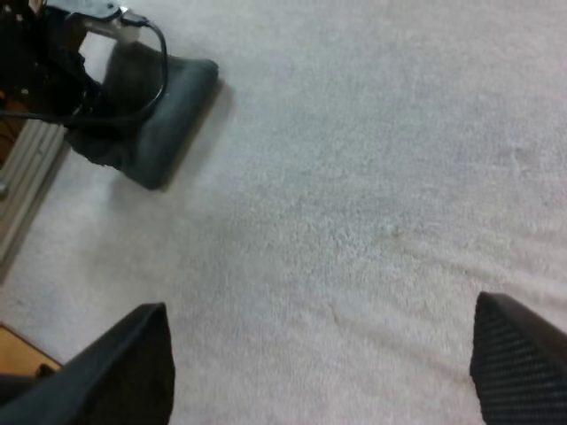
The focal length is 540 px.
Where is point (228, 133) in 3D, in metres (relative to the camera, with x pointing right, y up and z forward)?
(-0.065, 0.092, 0.565)

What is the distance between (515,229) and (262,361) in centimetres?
22.9

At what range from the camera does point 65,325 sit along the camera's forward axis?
57.6 centimetres

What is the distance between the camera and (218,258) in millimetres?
517

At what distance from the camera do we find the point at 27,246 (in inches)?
25.45

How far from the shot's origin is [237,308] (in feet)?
1.605

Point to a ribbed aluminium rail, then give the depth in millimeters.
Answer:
(31, 169), 684 millimeters

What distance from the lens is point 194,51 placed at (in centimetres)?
62.7

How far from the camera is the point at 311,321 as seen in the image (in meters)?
0.453

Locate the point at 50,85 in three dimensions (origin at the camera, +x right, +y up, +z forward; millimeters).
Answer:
(-218, 124, 498)

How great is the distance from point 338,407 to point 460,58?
0.311m

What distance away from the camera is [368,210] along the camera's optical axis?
46.3cm

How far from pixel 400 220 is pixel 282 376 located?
0.162 m

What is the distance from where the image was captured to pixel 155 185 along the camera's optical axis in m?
0.576

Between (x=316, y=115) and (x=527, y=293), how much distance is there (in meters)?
0.249

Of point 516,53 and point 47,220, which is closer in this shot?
point 516,53

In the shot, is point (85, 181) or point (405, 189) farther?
point (85, 181)
